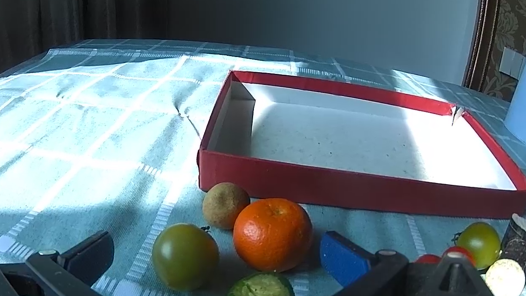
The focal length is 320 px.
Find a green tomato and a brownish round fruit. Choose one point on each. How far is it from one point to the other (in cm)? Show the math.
Green tomato: at (185, 256), depth ≈ 14.3 cm
Brownish round fruit: at (226, 200), depth ≈ 18.4 cm
Difference in the image plane ≈ 3.0 cm
Depth difference = 18.4 − 14.3 = 4.1 cm
Straight-line distance = √(difference in the image plane² + depth difference²) = √(3.0² + 4.1²) = 5.1 cm
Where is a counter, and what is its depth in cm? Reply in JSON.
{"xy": [57, 151], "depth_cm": 25.6}
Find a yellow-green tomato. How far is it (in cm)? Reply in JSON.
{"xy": [481, 244], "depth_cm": 14.7}
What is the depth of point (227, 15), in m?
1.180
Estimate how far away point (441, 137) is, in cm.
31.4
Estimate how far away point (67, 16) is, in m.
0.784
